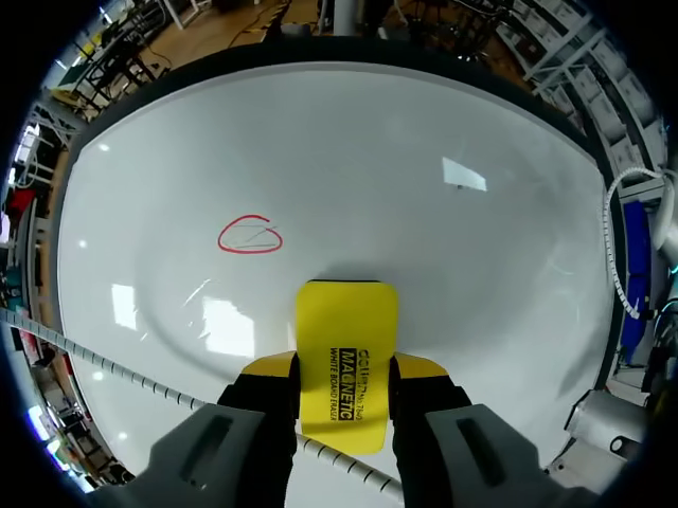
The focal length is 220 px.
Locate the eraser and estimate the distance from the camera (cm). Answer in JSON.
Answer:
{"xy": [346, 361], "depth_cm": 9.2}

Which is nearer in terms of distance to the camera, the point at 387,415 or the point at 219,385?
the point at 387,415

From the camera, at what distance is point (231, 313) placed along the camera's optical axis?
0.410 feet

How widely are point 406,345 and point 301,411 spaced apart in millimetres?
74

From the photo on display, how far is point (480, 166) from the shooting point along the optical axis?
0.449 feet

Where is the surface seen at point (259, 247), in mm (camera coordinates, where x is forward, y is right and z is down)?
(128, -51, -7)

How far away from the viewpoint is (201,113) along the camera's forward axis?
0.130 meters

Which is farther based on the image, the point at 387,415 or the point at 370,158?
the point at 370,158

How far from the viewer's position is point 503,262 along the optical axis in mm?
134

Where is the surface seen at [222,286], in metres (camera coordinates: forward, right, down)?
(0.125, -0.077, 0.017)

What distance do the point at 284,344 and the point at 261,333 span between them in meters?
0.016

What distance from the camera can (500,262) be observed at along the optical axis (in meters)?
0.134

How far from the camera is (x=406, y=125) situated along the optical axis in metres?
0.136

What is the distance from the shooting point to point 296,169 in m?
0.131

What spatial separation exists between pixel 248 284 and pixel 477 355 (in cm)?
16.4

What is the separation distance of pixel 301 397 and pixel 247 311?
0.062 metres

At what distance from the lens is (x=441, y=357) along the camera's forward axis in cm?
12.9
